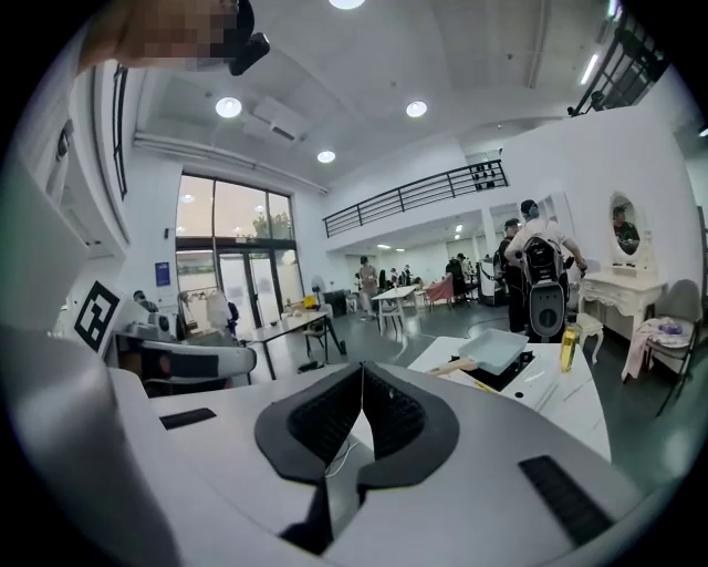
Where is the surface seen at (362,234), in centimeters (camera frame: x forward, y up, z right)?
(533.8, 159.1, 6.5)

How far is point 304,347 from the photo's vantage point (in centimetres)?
306.4

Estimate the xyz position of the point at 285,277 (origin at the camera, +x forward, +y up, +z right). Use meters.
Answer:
(4.896, 0.176, -2.274)

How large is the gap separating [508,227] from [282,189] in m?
5.839

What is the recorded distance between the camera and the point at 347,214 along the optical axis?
217.20 inches

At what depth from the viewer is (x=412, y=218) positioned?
4.533m

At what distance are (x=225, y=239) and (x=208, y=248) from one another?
1.546ft

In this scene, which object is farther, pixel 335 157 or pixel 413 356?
pixel 335 157

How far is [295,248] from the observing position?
5253 millimetres

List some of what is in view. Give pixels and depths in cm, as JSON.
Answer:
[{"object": "pan", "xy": [493, 350], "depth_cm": 48.9}]

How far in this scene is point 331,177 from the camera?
5489 mm

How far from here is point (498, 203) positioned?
3.344 m

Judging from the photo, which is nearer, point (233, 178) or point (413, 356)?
point (413, 356)

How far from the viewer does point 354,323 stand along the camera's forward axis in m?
4.270

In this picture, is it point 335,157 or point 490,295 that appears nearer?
point 490,295

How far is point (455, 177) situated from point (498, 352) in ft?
16.482

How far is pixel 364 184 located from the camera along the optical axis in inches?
201.70

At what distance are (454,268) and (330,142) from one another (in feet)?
16.097
